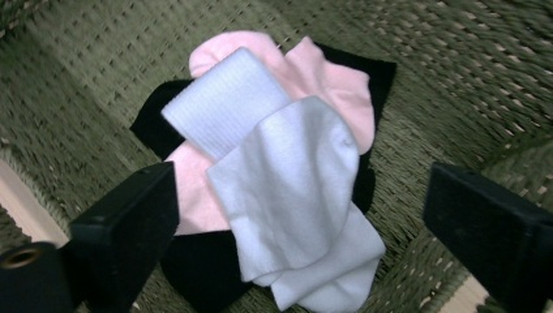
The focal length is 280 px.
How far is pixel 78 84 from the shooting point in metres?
0.25

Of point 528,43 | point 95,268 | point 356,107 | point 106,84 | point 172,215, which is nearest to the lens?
point 95,268

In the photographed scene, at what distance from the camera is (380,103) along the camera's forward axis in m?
0.23

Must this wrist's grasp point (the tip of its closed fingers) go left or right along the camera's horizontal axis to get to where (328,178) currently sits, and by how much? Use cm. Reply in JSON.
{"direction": "right", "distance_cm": 2.3}

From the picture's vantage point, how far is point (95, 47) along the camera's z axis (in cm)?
25.3

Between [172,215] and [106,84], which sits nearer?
[172,215]

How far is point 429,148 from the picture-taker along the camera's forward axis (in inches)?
8.82

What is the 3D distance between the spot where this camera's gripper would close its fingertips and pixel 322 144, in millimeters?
66

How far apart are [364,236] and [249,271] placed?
0.08 m

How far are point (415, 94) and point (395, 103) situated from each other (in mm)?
18

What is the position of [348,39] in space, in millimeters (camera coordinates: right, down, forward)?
(63, -100, 244)

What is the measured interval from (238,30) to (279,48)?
0.04 metres

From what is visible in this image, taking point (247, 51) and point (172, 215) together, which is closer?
point (172, 215)

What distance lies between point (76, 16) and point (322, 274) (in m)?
0.31

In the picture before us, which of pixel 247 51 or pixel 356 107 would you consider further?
pixel 356 107

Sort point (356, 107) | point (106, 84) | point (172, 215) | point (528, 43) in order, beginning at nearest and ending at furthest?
point (172, 215) → point (528, 43) → point (356, 107) → point (106, 84)

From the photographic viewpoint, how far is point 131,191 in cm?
7.3

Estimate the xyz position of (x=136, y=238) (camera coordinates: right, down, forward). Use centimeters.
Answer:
(-3.4, 2.0, 6.8)

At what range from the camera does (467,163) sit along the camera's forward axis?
0.22 m

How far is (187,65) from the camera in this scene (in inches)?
9.71

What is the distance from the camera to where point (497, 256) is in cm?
6.5

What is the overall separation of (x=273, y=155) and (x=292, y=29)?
0.474 feet

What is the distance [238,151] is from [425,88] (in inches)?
6.50

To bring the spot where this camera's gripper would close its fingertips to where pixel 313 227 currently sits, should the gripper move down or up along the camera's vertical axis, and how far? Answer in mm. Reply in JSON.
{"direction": "down", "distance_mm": 35}

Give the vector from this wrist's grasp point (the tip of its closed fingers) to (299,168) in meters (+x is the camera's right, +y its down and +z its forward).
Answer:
(0.004, 0.001, 0.046)

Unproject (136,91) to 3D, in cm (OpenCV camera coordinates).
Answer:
(-12.1, -5.6, 24.4)

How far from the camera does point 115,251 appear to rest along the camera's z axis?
6.0cm
